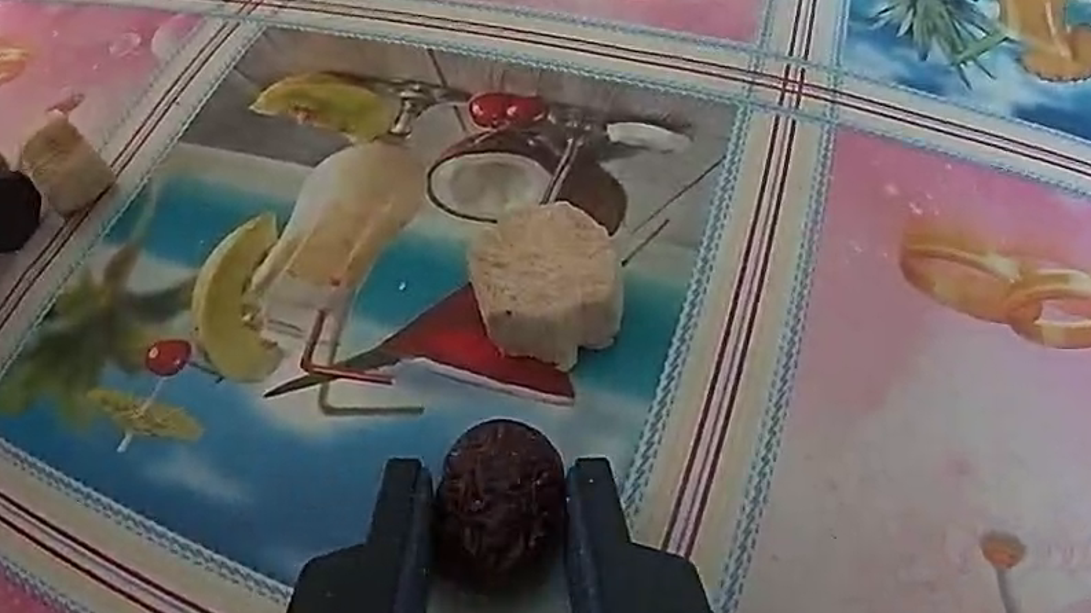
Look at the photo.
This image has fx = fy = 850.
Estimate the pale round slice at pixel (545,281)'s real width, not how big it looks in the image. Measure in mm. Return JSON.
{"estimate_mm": 24}

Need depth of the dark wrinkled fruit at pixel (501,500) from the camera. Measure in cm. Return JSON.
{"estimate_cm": 12}

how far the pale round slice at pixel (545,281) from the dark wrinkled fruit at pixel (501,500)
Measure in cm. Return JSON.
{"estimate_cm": 4}

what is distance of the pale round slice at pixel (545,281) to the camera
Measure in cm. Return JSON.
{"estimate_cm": 14}

